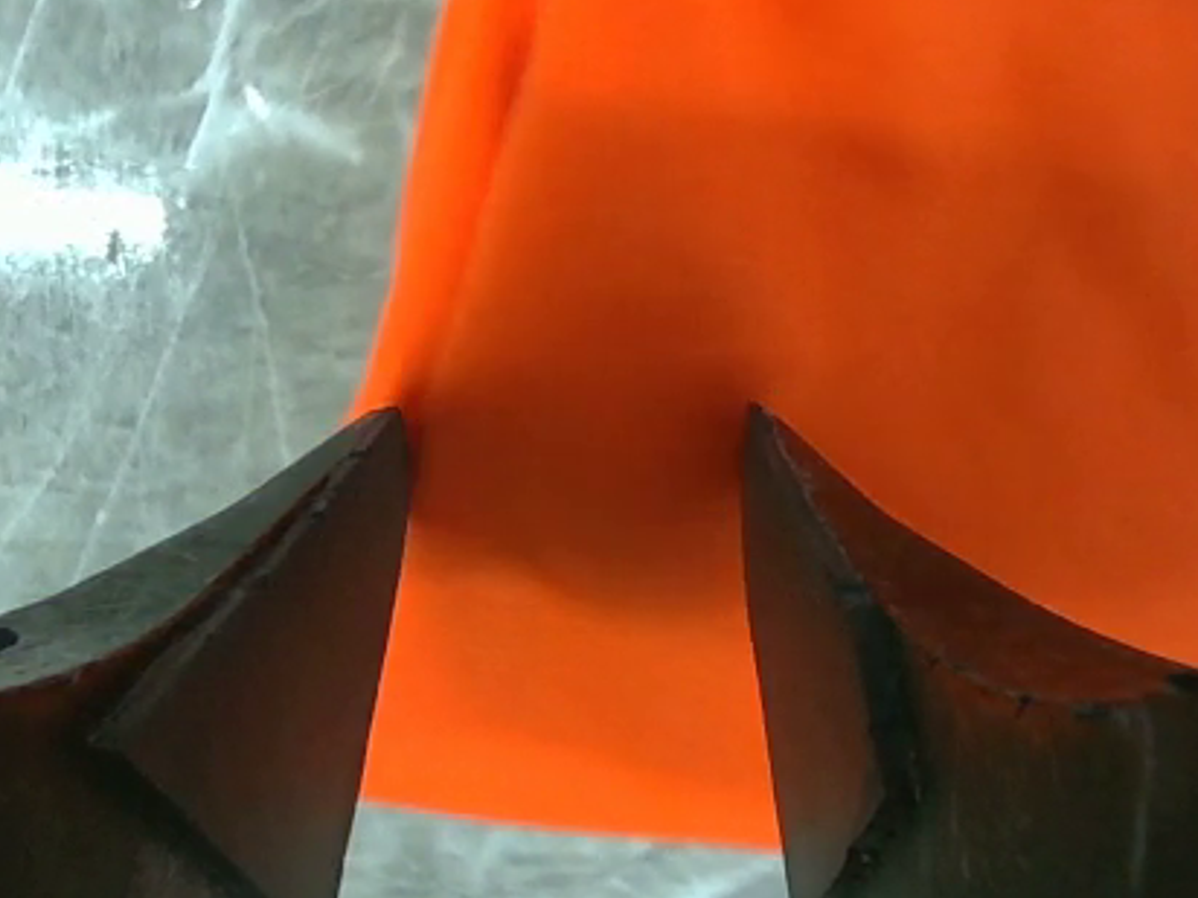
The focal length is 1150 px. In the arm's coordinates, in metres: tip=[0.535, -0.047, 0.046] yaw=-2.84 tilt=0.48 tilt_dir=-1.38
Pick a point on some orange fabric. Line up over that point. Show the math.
Orange fabric: at (978, 53)
Where the gripper would land: (568, 418)
Gap right in the picture ≈ 0.053 m
Gap up in the picture ≈ 0.046 m
Picture right, in the arm's axes = (cos(yaw), sin(yaw)) = (cos(-2.84), sin(-2.84)) = (-0.955, -0.297)
Picture up, in the arm's axes = (-sin(yaw), cos(yaw)) = (0.297, -0.955)
Move = gap right · picture right + gap up · picture up = 0.053 · (-0.955, -0.297) + 0.046 · (0.297, -0.955) = (-0.037, -0.060) m
New position = tip + move = (0.535, -0.047) + (-0.037, -0.060) = (0.498, -0.107) m
Distance to move = √((-0.037)² + (-0.060)²) = 0.070 m
Already lined up (within 0.02 m)? 0.070 ≥ 0.02, so no
